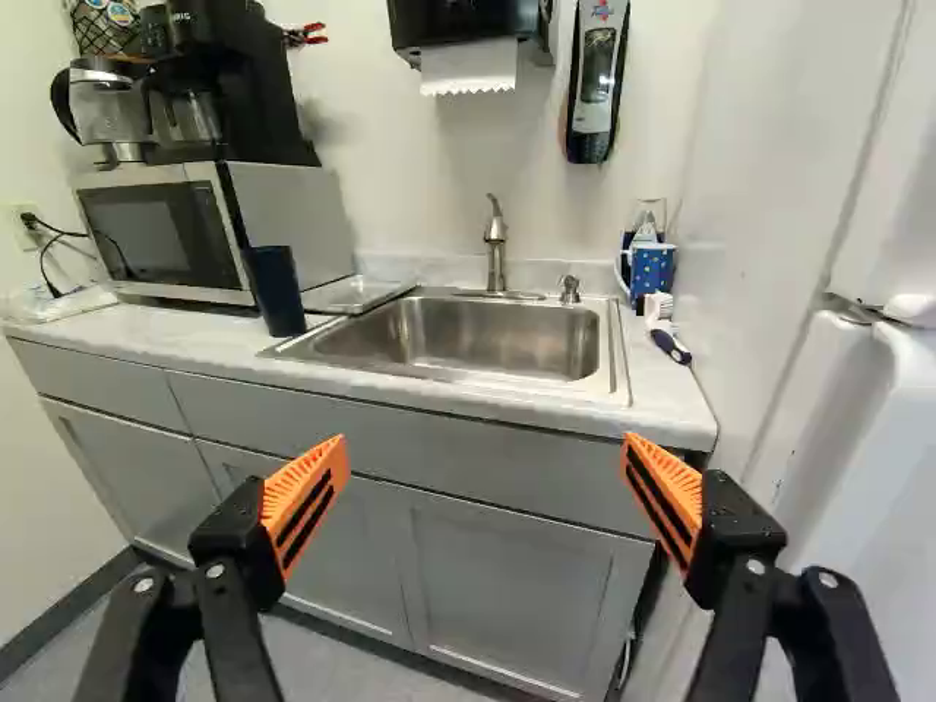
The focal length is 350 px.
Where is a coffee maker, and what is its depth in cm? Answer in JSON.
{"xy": [240, 88], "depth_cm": 72.1}
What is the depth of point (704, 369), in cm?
47.1
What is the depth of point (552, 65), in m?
0.757
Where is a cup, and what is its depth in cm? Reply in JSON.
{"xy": [275, 296], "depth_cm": 63.8}
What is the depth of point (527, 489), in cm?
51.3
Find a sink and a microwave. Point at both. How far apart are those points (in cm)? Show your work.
Sink: at (468, 340), depth ≈ 93.5 cm
Microwave: at (160, 234), depth ≈ 75.6 cm
Difference across the image ≈ 71.8 cm
Depth difference = 93.5 − 75.6 = 17.9 cm
Straight-line distance = √(difference across the image² + depth difference²) = √(71.8² + 17.9²) = 74.0 cm
